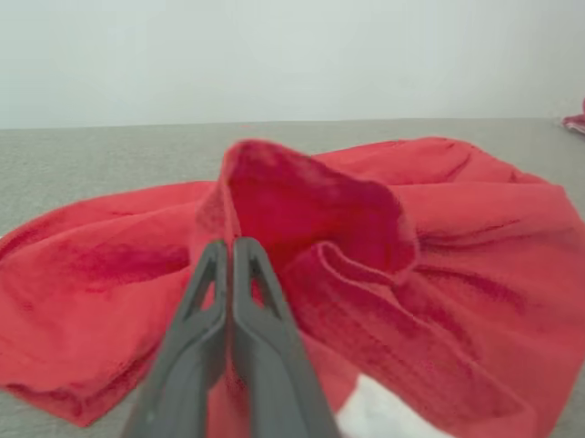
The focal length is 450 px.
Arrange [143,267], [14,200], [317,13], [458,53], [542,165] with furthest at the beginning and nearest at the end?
[458,53] → [317,13] → [542,165] → [14,200] → [143,267]

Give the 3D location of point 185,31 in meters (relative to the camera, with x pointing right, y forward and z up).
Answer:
(-0.131, 0.532, 0.229)

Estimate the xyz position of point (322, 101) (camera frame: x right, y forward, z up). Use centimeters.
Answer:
(4.0, 64.0, 16.5)

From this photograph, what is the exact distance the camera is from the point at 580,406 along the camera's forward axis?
21.6 centimetres

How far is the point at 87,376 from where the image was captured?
0.164 metres

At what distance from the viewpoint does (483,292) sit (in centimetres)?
22.6

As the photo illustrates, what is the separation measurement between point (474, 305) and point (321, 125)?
26.9 cm

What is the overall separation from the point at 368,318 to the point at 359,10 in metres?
0.520

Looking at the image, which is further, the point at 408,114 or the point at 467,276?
the point at 408,114

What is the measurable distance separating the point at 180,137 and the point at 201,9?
232 mm

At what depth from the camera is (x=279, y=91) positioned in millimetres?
612

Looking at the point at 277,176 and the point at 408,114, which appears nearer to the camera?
the point at 277,176

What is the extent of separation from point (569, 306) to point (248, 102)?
1.543ft

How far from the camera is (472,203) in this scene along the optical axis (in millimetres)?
236

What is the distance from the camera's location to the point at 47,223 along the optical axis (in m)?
0.215

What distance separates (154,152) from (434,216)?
22.3cm

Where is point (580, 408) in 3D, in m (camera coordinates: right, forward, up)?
(0.132, 0.215, -0.087)

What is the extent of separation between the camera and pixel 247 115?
615 millimetres

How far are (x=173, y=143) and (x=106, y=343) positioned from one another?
0.730 feet

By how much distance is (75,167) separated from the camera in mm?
311

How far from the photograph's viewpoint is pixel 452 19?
64.0 centimetres

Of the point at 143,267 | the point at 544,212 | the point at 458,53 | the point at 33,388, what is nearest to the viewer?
the point at 33,388

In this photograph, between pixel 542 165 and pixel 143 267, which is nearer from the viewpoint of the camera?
pixel 143 267
